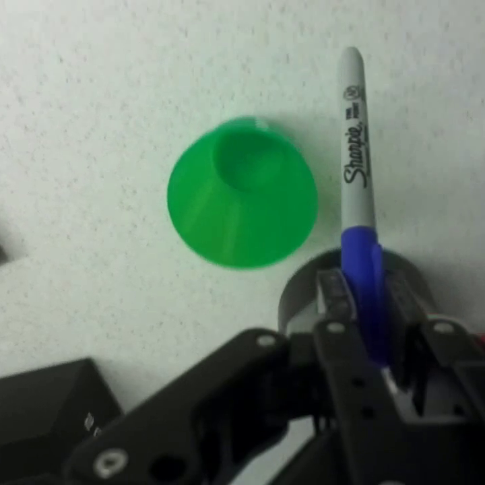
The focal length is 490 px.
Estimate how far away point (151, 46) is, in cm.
29.5
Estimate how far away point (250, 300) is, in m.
0.377
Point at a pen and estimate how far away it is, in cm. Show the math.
Position in the image: (360, 241)
Opposite edges: (340, 208), (374, 205)
Size in the image = √((374 - 340)² + (208 - 205)²) = 34 px
True size ≈ 1.2 cm
Distance = focal length · true size / size in the image = 490 · 1.2 / 34 = 17.3 cm
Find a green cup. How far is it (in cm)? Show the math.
Position in the image: (242, 187)
Opposite edges: (182, 237), (302, 157)
Size in the image = √((302 - 182)² + (237 - 157)²) = 144 px
True size ≈ 8.6 cm
Distance = focal length · true size / size in the image = 490 · 8.6 / 144 = 29.3 cm
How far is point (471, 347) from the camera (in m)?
0.118
